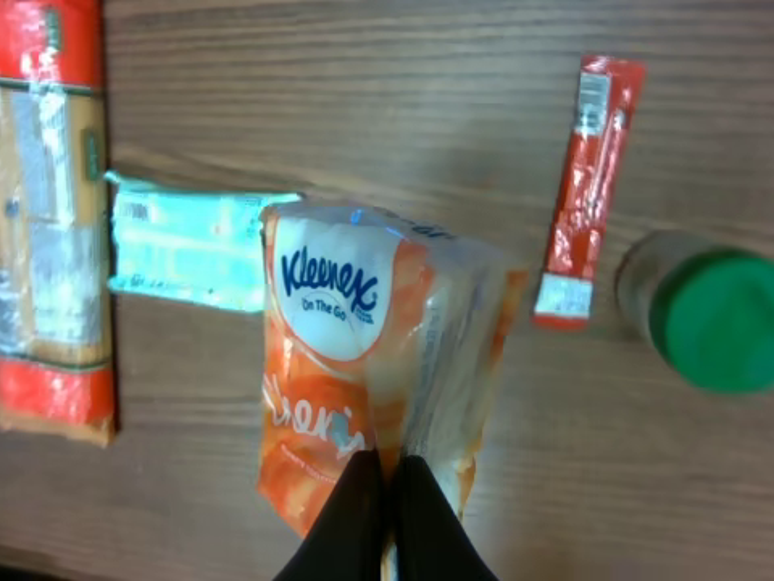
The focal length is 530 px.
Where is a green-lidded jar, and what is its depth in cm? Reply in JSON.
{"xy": [716, 304], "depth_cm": 23.2}
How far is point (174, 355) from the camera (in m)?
0.374
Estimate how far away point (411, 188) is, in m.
0.320
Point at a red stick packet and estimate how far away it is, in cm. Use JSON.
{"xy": [610, 78], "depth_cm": 28.8}
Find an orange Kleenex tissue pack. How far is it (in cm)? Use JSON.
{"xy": [394, 292], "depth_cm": 8.8}
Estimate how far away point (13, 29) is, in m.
0.292
